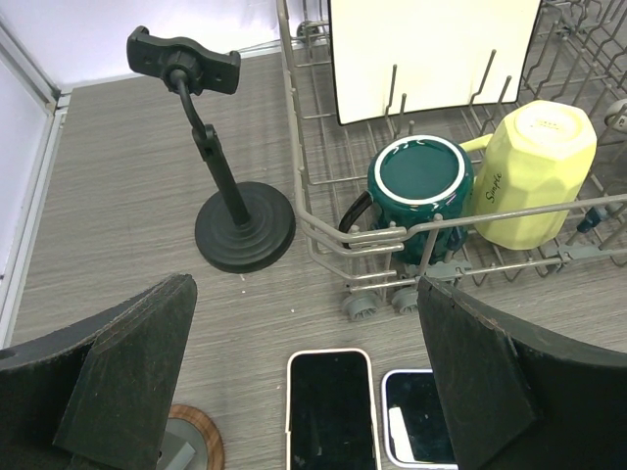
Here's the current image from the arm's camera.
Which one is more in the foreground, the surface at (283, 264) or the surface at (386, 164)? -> the surface at (386, 164)
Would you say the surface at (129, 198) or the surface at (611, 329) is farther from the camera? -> the surface at (129, 198)
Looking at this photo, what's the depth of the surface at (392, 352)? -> ~35.3 cm
